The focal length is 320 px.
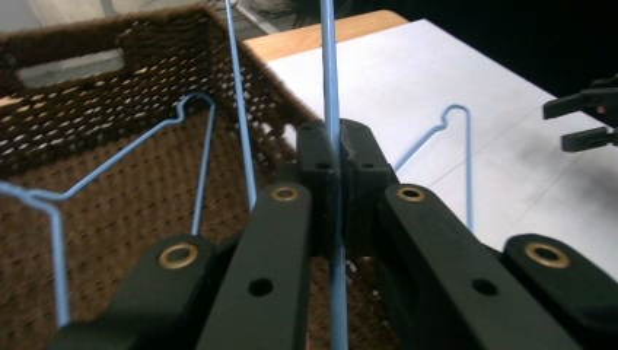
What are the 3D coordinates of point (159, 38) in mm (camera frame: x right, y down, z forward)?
(-147, -134, 309)

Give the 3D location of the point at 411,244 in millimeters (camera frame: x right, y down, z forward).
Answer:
(21, 14, 65)

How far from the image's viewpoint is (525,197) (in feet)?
1.27

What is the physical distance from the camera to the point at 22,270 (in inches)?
9.51

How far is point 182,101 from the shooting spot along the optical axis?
356mm

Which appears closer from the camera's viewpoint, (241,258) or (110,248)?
(241,258)

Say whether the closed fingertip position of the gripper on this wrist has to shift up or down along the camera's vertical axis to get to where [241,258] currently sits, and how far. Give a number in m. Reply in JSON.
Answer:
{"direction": "down", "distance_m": 0.020}

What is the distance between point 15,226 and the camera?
0.857 feet

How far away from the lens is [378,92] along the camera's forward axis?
479mm

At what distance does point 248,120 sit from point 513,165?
1.162 feet

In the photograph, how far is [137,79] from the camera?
32.5 centimetres

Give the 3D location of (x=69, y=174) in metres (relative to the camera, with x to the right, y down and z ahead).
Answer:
(-0.229, -0.001, 0.300)

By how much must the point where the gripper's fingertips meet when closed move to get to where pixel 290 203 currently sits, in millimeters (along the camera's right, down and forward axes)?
(-9, 11, -32)

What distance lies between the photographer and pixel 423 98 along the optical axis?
1.608ft

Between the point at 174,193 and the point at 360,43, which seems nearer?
the point at 174,193

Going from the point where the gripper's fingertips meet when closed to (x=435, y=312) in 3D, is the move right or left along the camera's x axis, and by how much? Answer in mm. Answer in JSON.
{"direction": "right", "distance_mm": 18}

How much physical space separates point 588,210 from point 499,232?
0.15 metres

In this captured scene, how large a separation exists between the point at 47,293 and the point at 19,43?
194mm

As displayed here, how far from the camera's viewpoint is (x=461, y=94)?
51.6cm

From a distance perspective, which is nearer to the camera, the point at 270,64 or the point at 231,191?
the point at 231,191

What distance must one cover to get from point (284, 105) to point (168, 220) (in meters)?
0.15

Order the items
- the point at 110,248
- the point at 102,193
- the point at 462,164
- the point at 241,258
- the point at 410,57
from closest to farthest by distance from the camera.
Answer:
the point at 241,258
the point at 110,248
the point at 102,193
the point at 462,164
the point at 410,57

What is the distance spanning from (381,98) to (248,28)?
62.79 inches

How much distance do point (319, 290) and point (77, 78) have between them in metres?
0.30

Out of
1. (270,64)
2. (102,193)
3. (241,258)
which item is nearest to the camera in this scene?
(241,258)

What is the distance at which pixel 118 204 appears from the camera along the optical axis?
29.0 centimetres

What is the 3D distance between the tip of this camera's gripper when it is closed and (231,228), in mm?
207
